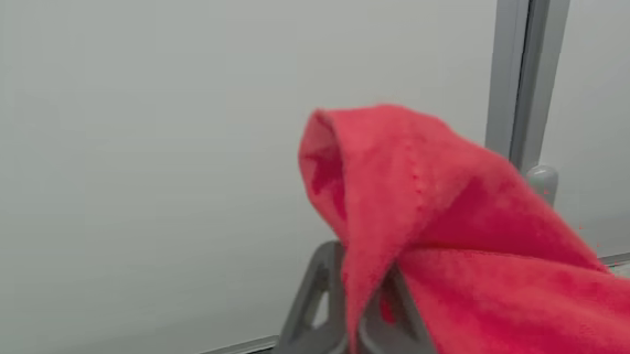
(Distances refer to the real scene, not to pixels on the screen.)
### What distance separates pixel (159, 283) from pixel (546, 49)?
Looks like 0.427 metres.

### How far is pixel (159, 283) from where the picture was taken?
About 0.552 metres from the camera.

### Depth reading at pixel (356, 67)?
0.443 metres or so.

### Give me the range from the camera to pixel (274, 11).
0.412 metres.

